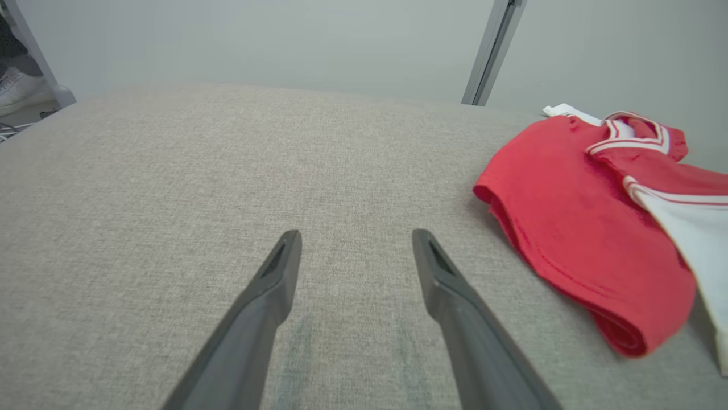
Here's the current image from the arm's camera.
How far is the spot at (132,287) from where the picture was taken? Answer: 14.1cm
What's the camera depth reading for the spot at (530,45)? Answer: 58.6cm
Does the spot at (177,38) appear deeper in the image than the spot at (251,114)? Answer: yes
the spot at (646,380) vs the spot at (163,213), which is further away Answer: the spot at (163,213)
In this picture, how far from the camera is the spot at (164,221)? Answer: 17.2cm
